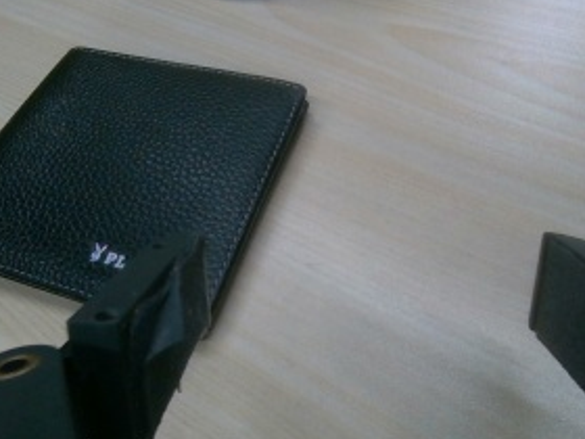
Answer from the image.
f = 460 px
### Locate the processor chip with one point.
No processor chip in this image.

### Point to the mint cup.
Not found.

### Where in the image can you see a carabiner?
Can't see any carabiner.

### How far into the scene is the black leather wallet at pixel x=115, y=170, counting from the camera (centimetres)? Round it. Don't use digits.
Seventeen centimetres.

